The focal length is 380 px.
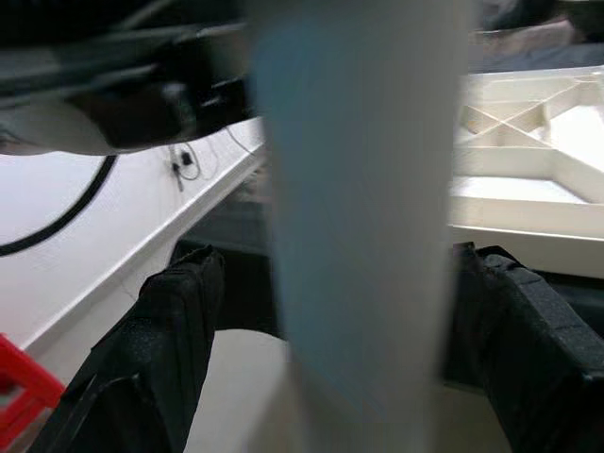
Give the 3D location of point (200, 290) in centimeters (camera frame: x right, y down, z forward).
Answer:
(-2.3, 1.5, 8.9)

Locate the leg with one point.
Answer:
(359, 237)

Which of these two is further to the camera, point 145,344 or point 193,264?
point 193,264

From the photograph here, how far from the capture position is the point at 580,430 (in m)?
0.06

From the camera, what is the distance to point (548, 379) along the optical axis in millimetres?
63

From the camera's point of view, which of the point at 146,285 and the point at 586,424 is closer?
the point at 586,424

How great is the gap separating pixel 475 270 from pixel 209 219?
1.491ft

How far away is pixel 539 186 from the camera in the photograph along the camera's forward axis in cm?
41.3

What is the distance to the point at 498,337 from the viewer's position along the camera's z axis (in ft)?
0.25

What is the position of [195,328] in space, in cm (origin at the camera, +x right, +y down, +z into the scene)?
(-2.3, 2.3, 8.3)

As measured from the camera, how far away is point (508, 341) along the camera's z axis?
0.242 feet

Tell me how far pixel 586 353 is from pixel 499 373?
18 mm

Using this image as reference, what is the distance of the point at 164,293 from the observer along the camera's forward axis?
8.0 centimetres

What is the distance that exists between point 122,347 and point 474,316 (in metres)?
0.07

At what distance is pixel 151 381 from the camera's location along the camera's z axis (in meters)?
0.06

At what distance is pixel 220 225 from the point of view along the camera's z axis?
19.42 inches

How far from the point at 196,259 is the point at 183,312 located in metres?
0.02
